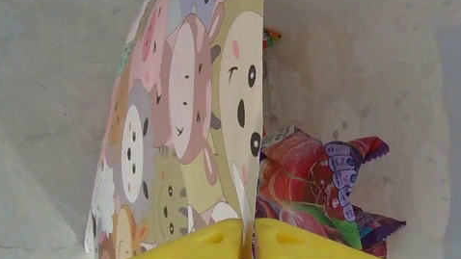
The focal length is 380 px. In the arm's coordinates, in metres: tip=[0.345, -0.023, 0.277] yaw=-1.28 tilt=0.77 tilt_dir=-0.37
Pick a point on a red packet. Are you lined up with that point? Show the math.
Red packet: pixel (300, 181)
Spot straight below the gripper: (172, 207)
Error right in the image ~ 0.066 m
Error up in the image ~ 0.005 m
Image right, in the arm's axes = (cos(yaw), sin(yaw)) = (cos(-1.28), sin(-1.28)) = (0.287, -0.958)
Image up, in the arm's axes = (-sin(yaw), cos(yaw)) = (0.958, 0.287)
Move = error right * image right + error up * image up = 0.066 * (0.287, -0.958) + 0.005 * (0.958, 0.287) = (0.024, -0.062) m
New position = tip + move = (0.345, -0.023) + (0.024, -0.062) = (0.369, -0.085) m
Distance to move = sqrt(0.024**2 + (-0.062)**2) = 0.066 m
Lined up (within 0.02 m)? 0.066 >= 0.02, so no
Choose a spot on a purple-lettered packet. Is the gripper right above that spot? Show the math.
Purple-lettered packet: pixel (348, 171)
Spot straight below the gripper: (172, 207)
Error right in the image ~ 0.083 m
Error up in the image ~ 0.010 m
Image right, in the arm's axes = (cos(yaw), sin(yaw)) = (cos(-1.28), sin(-1.28)) = (0.287, -0.958)
Image up, in the arm's axes = (-sin(yaw), cos(yaw)) = (0.958, 0.287)
Move = error right * image right + error up * image up = 0.083 * (0.287, -0.958) + 0.010 * (0.958, 0.287) = (0.033, -0.077) m
New position = tip + move = (0.345, -0.023) + (0.033, -0.077) = (0.378, -0.100) m
Distance to move = sqrt(0.033**2 + (-0.077)**2) = 0.084 m
Lined up (within 0.02 m)? 0.084 >= 0.02, so no
